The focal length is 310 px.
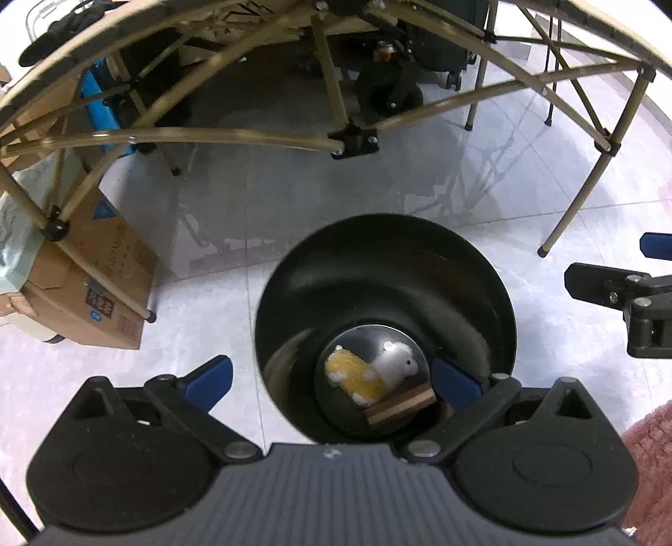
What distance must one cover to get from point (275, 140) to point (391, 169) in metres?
0.492

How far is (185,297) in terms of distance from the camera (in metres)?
0.582

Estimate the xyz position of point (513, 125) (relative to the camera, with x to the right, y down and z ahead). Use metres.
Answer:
(0.565, -0.489, 0.780)

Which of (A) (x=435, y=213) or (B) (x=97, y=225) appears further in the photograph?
(A) (x=435, y=213)

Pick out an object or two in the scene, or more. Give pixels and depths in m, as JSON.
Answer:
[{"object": "black round bin", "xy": [470, 269], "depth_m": 0.281}, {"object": "yellow-and-white plush toy", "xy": [365, 373], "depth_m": 0.438}, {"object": "cardboard box", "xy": [97, 289], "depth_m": 0.418}, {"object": "striped brown block", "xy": [399, 410], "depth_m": 0.399}]

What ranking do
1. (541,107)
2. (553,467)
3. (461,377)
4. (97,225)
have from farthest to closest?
(541,107) > (97,225) > (461,377) > (553,467)

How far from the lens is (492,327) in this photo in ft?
0.872

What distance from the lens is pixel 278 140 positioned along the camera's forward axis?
10.44 inches

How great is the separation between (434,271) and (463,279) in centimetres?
3.8

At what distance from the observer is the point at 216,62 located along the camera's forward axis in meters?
0.192

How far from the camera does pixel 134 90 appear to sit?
49.3cm

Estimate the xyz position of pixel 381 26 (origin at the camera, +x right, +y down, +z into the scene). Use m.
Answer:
(0.111, -0.593, 0.546)

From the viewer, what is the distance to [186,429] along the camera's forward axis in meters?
0.066

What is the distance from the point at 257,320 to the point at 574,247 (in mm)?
713

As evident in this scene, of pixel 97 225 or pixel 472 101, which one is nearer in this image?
pixel 472 101

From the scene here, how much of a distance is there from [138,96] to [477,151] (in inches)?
33.53

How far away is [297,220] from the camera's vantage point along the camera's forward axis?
2.124 ft

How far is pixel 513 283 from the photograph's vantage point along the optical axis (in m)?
0.547
